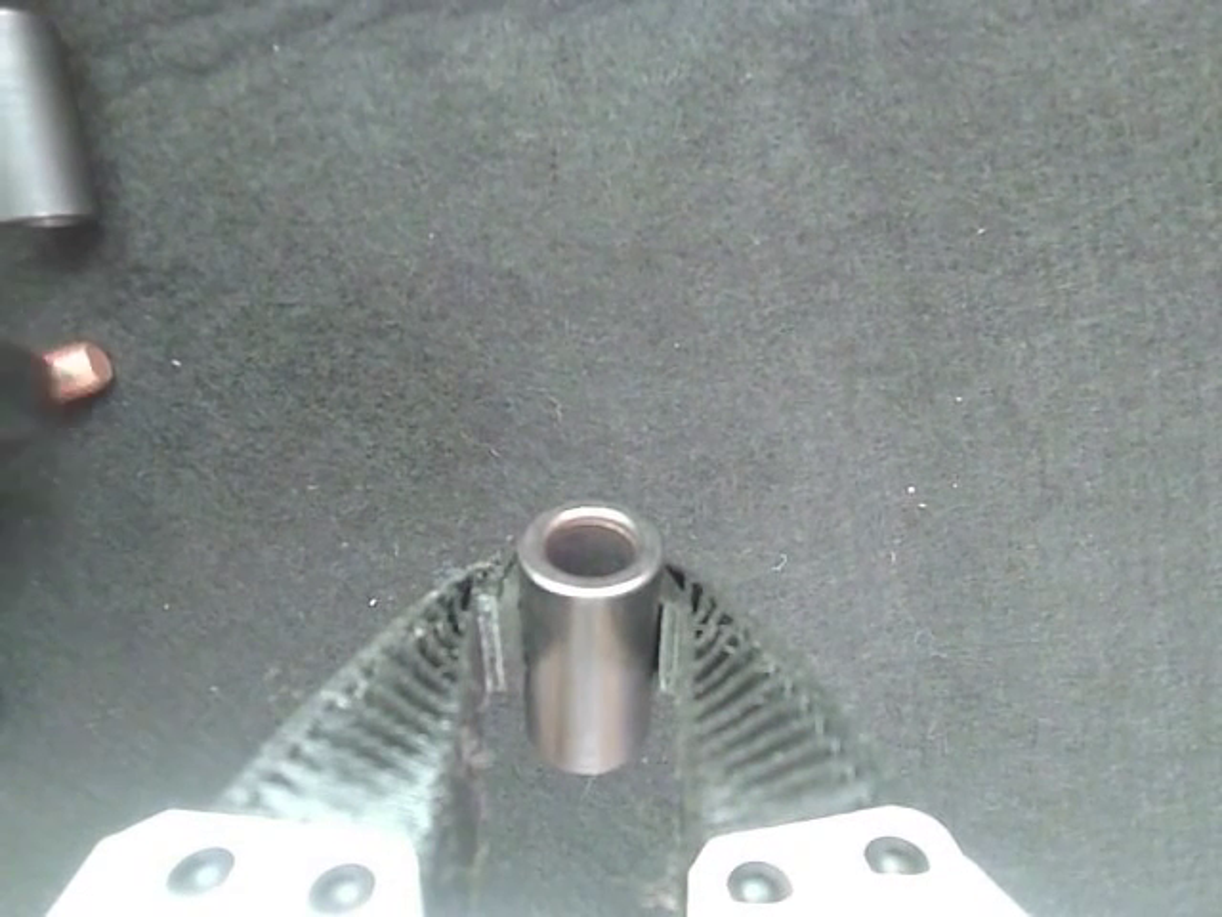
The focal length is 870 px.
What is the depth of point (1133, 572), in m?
0.174
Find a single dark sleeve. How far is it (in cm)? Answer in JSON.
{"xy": [589, 669], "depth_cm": 11.8}
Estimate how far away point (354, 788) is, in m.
0.085
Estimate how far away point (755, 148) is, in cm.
16.0
